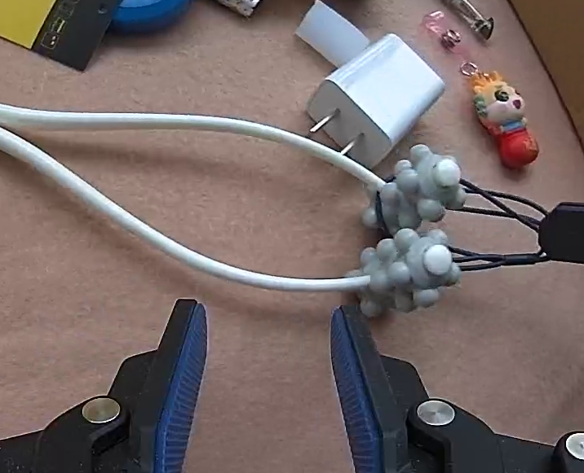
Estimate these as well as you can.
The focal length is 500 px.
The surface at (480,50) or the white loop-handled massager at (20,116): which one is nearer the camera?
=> the white loop-handled massager at (20,116)
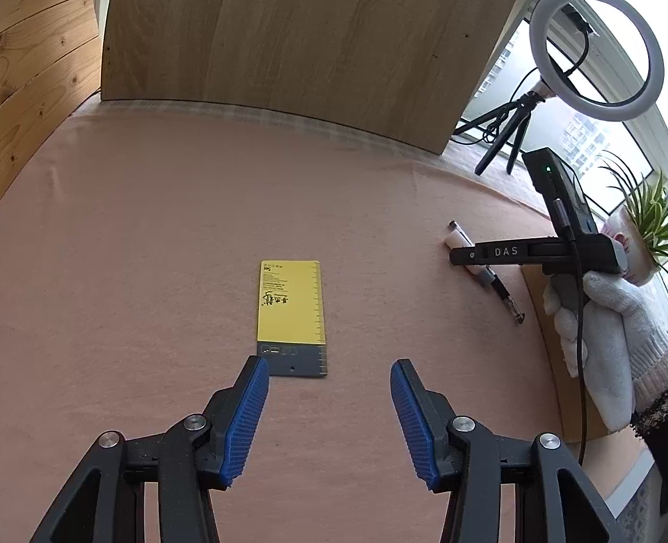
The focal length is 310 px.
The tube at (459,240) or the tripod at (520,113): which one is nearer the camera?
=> the tube
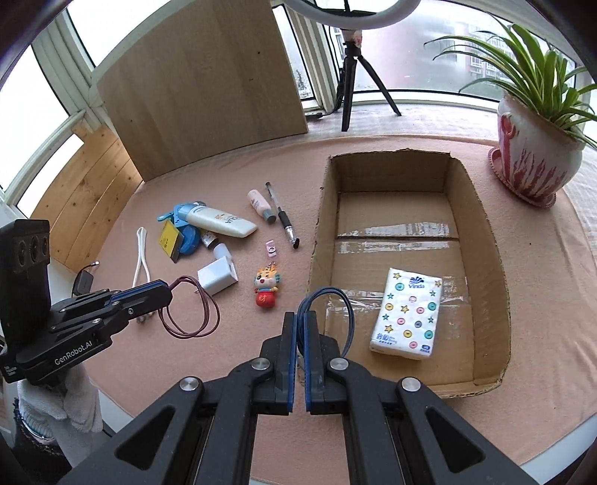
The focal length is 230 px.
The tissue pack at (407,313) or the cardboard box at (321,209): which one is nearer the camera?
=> the tissue pack
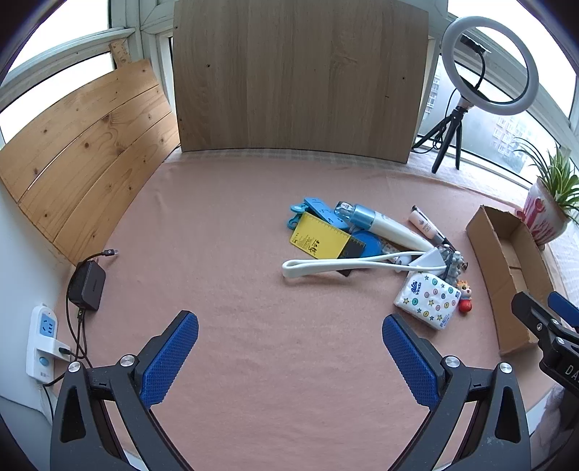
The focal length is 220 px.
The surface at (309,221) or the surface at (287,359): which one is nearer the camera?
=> the surface at (287,359)
